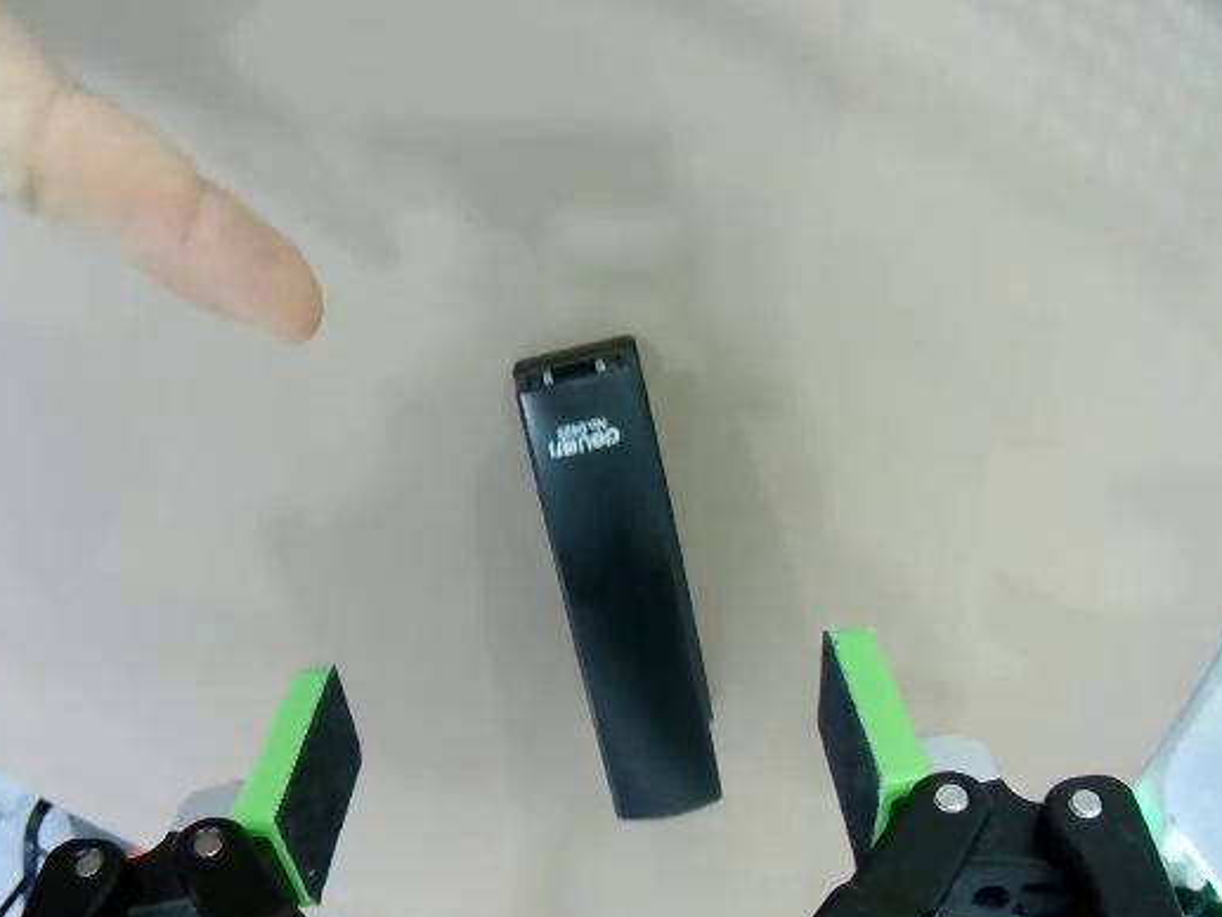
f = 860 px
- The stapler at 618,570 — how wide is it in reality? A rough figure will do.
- 3 centimeters
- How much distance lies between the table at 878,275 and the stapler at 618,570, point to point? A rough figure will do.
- 11 centimeters
